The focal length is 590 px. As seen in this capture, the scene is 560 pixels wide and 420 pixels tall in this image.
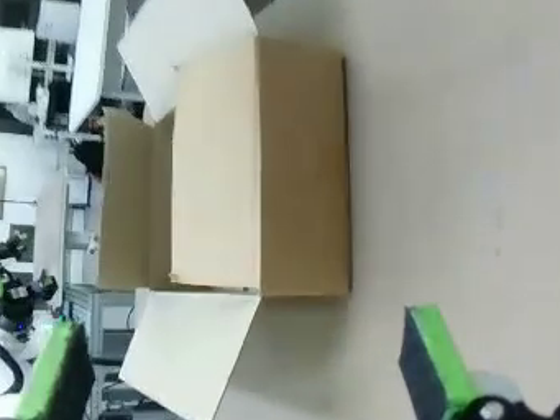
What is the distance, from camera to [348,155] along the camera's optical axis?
0.590 meters

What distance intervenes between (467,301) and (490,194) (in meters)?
0.083

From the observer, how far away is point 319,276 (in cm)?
55.3

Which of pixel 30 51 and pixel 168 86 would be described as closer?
pixel 168 86

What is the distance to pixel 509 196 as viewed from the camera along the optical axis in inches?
16.12

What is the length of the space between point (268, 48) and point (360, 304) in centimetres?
25.7

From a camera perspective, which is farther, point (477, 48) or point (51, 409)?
point (477, 48)

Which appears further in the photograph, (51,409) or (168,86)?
(168,86)

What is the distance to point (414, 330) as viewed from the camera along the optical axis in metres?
0.135

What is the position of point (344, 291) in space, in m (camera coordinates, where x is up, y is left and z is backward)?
(-0.078, -0.062, -0.566)

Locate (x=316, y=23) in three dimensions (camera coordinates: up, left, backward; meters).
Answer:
(0.211, -0.044, -0.656)

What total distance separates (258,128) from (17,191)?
16.165 feet

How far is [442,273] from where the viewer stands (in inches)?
18.36

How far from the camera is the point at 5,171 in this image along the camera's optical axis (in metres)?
4.847

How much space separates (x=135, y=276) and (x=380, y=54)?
0.460 m

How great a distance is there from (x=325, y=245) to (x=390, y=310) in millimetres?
88

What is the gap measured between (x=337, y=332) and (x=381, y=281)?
0.087 meters

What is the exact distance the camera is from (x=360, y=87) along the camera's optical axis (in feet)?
1.894

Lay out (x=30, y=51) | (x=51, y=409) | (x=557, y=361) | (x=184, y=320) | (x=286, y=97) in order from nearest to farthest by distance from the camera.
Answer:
(x=51, y=409), (x=557, y=361), (x=286, y=97), (x=184, y=320), (x=30, y=51)

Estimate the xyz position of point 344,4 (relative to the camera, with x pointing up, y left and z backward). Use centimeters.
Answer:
(21.7, -7.1, -60.6)

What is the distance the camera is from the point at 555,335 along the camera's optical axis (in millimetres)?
365

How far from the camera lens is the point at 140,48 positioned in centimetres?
77.2

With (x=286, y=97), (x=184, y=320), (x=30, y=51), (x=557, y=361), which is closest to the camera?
(x=557, y=361)
